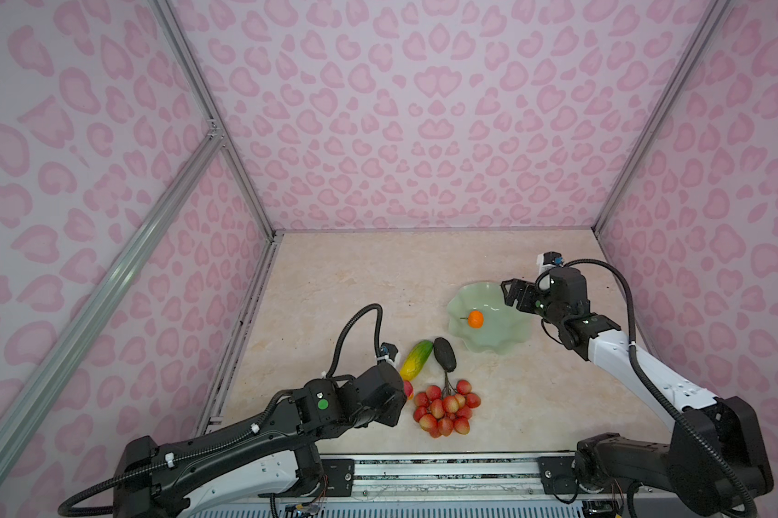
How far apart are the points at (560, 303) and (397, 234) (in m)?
0.684
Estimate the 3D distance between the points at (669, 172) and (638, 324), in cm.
44.5
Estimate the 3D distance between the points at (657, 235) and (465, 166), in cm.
59.4
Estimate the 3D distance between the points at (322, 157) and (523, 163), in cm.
61.7
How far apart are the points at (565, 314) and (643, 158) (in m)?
0.663
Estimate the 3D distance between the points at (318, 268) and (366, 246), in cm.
18.0
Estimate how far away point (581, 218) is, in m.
1.242
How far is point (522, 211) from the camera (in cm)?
121.9
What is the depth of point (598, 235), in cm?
126.5
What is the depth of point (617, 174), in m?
1.100
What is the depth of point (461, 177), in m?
1.110
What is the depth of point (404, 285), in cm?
108.7
